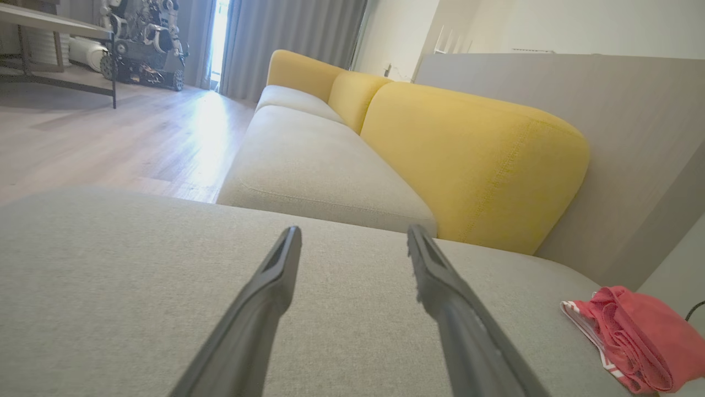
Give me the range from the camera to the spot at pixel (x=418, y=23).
182 cm.
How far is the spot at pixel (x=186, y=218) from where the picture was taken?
35 cm.
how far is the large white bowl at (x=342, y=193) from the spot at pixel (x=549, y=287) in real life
I don't see any large white bowl in this image.
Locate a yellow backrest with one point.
(x=473, y=159)
